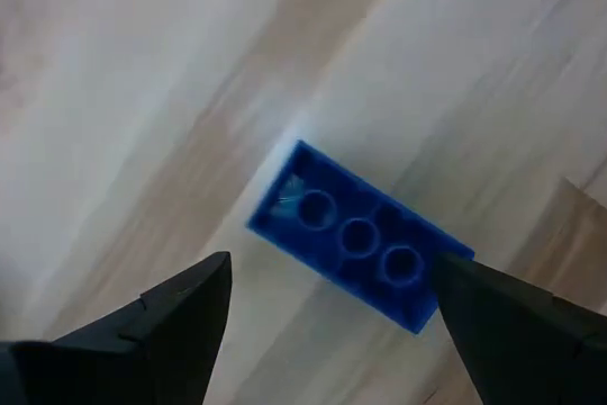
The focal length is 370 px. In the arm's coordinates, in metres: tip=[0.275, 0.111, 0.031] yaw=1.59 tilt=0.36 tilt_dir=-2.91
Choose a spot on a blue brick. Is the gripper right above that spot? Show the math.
Blue brick: pixel (356, 239)
Spot straight below the gripper: (331, 266)
Gap right in the picture ≈ 0.007 m
Gap up in the picture ≈ 0.009 m
Picture right, in the arm's axes = (cos(yaw), sin(yaw)) = (cos(1.59), sin(1.59)) = (-0.019, 1.000)
Picture up, in the arm's axes = (-sin(yaw), cos(yaw)) = (-1.000, -0.019)
Move = gap right × picture right + gap up × picture up = 0.007 × (-0.019, 1.000) + 0.009 × (-1.000, -0.019) = (-0.009, 0.007) m
Goal = tip + move = (0.275, 0.111) + (-0.009, 0.007) = (0.266, 0.118) m
Length of the move = √((-0.009)² + 0.007²) = 0.011 m
Lined up (within 0.02 m)? 0.011 < 0.02, so yes
